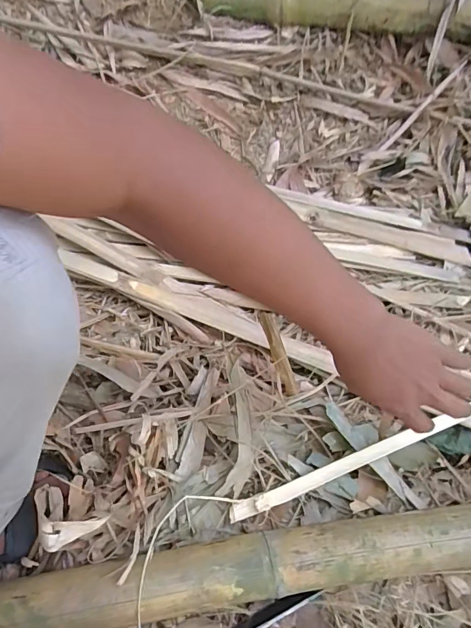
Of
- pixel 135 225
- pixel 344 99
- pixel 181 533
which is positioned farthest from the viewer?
pixel 344 99

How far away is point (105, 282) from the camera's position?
0.56 meters

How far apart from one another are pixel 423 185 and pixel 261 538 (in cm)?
65.9

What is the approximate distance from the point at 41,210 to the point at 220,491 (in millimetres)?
375

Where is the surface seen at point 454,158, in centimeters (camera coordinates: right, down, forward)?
(39.3, -27.9, 80.8)

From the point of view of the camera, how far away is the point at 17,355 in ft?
0.63

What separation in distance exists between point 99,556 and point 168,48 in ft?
2.69

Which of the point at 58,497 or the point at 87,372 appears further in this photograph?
the point at 87,372

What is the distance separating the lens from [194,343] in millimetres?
563

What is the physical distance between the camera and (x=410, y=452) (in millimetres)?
524

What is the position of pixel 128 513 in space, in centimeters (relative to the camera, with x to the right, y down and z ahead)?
(-12.1, 22.6, 43.6)

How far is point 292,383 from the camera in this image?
0.55m

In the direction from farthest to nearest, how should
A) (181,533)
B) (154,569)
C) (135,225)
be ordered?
1. (181,533)
2. (154,569)
3. (135,225)

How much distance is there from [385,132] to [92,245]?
0.58 meters

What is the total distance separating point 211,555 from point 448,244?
617 mm

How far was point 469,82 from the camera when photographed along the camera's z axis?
2.663ft

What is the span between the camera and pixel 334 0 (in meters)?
0.80

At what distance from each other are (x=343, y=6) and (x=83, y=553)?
37.70 inches

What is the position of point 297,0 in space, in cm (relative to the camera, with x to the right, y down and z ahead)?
(10.6, -56.3, 79.9)

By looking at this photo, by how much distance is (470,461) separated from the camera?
0.56 metres

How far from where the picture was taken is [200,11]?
31.52 inches

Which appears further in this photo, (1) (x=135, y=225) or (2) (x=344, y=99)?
(2) (x=344, y=99)

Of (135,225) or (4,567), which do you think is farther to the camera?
(4,567)
